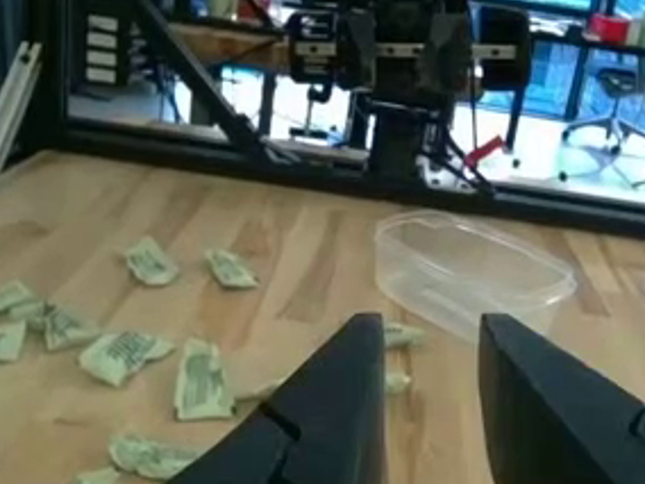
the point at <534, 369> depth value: 8.6cm
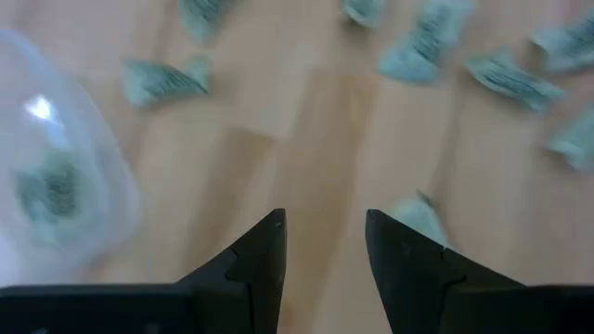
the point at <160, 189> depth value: 18.7cm
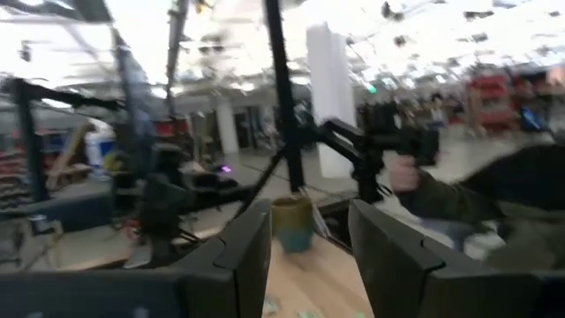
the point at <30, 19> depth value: 302.7cm
